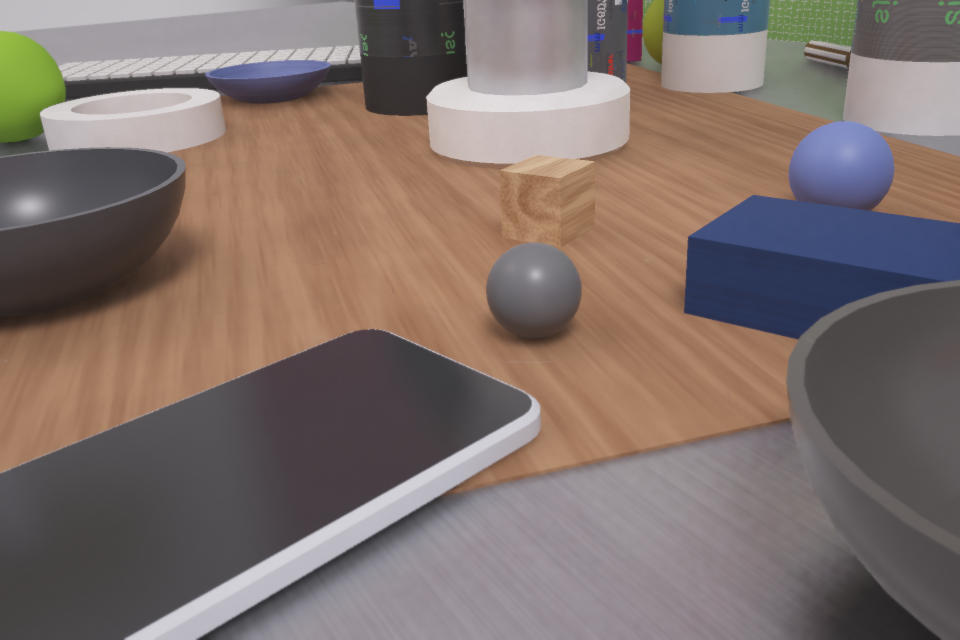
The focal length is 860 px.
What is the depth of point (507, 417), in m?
0.211
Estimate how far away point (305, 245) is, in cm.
36.3
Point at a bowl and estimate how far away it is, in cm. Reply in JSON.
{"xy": [269, 85], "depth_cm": 65.7}
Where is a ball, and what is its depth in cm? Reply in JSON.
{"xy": [842, 166], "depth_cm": 33.3}
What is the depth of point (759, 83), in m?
0.642
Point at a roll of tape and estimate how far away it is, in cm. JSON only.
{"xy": [136, 127], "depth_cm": 52.7}
